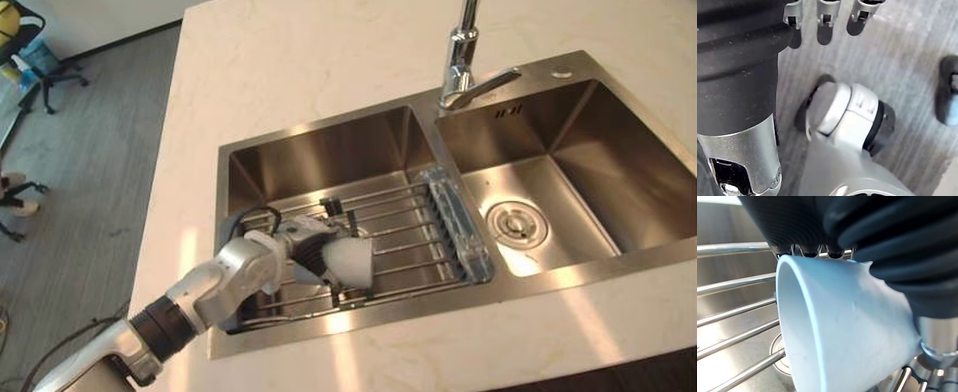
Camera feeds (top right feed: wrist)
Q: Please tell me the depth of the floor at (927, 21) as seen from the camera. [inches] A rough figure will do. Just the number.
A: 23
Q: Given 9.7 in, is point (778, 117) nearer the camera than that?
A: No
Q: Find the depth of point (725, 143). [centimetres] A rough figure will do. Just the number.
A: 6
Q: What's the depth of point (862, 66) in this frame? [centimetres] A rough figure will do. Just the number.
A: 60
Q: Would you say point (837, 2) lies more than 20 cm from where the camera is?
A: No
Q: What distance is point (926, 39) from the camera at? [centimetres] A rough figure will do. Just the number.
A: 59
